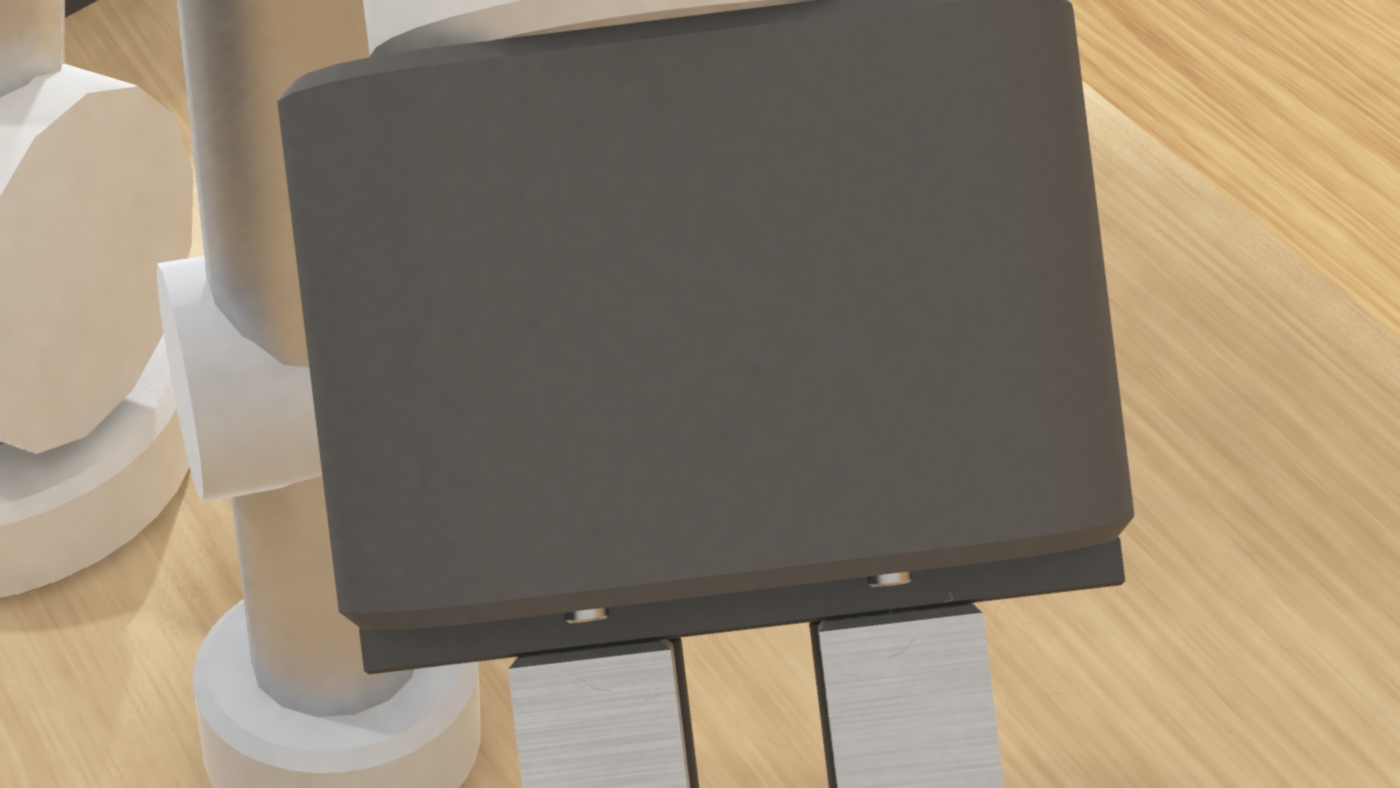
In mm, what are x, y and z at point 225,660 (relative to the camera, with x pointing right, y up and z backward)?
(-126, -71, -685)

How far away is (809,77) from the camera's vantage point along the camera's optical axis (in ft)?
0.918

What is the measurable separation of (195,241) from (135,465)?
153mm

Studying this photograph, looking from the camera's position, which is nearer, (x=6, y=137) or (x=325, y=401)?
(x=325, y=401)

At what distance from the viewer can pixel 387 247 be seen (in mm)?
282

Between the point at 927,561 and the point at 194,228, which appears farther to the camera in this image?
the point at 194,228

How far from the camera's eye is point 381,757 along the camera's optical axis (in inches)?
26.15

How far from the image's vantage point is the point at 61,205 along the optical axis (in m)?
0.701

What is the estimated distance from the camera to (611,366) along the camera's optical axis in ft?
0.919

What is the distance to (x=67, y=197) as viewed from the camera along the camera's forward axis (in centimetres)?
70.2

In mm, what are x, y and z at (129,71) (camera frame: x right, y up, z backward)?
(-215, 121, -969)

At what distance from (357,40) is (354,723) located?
0.677 feet

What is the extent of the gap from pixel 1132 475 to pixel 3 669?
0.345m

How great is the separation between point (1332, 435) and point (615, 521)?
58.4cm

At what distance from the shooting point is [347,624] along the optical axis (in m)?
0.651

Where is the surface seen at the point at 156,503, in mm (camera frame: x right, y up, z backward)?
(-163, -33, -771)

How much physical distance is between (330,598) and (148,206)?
0.158 meters

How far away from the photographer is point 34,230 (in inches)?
27.26

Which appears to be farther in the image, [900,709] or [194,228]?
[194,228]

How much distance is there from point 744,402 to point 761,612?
0.106 feet

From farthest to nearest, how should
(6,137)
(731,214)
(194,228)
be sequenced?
(194,228), (6,137), (731,214)

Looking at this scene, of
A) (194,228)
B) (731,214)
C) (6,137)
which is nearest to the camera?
(731,214)

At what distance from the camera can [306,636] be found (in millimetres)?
652
